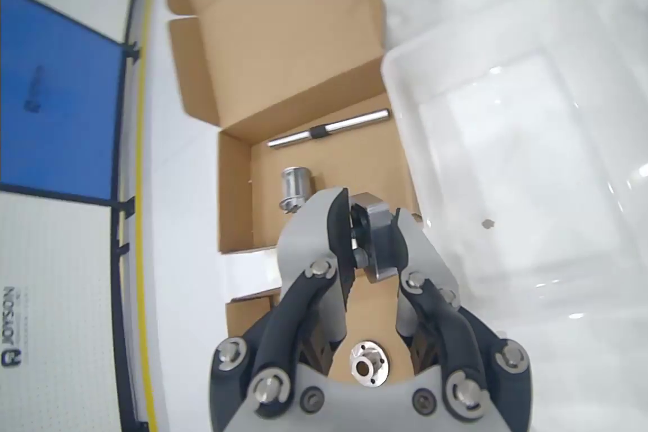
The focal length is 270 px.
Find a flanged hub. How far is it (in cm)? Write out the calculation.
Position in the image: (367, 362)
Opposite edges: (350, 363), (389, 363)
Size in pixels = 389 - 350 = 39 px
True size ≈ 5.0 cm
Depth = focal length · true size / size in pixels = 270 · 5.0 / 39 = 34.6 cm
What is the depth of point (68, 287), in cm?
110.2
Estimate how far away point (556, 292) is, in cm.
26.6
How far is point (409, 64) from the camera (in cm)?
32.1
